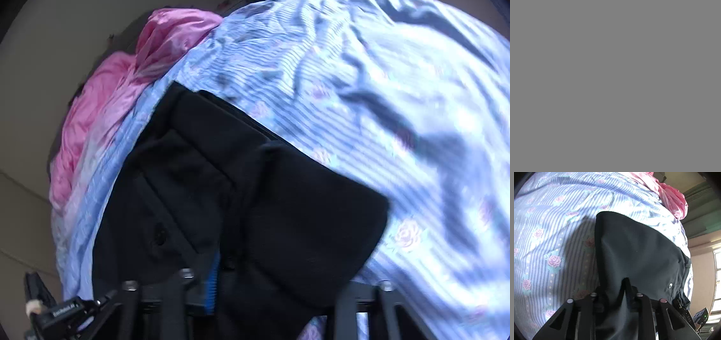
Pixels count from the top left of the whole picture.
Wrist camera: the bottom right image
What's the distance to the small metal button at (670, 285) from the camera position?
It's 17.3 centimetres away.
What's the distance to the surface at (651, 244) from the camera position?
It's 14.1 centimetres away.
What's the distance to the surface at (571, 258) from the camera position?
It's 10.4 centimetres away.
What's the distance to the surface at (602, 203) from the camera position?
It's 13.6 centimetres away.
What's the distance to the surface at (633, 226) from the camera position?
It's 12.7 centimetres away.
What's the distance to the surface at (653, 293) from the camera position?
It's 14.9 centimetres away.
